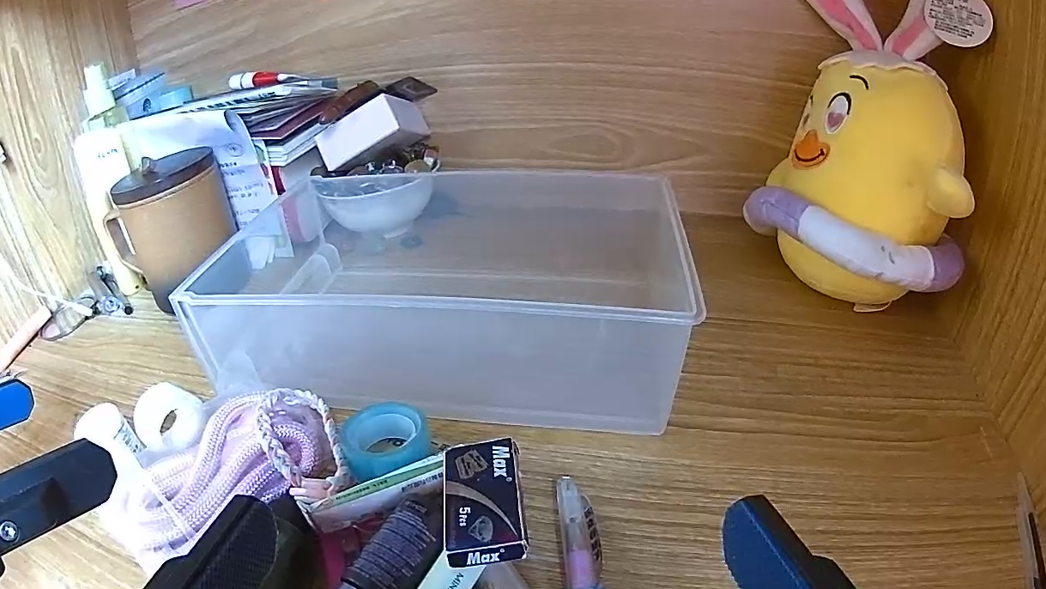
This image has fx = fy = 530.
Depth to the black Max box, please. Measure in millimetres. about 180mm
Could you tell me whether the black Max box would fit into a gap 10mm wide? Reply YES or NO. NO
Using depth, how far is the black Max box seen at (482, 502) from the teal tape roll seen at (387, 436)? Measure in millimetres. about 70mm
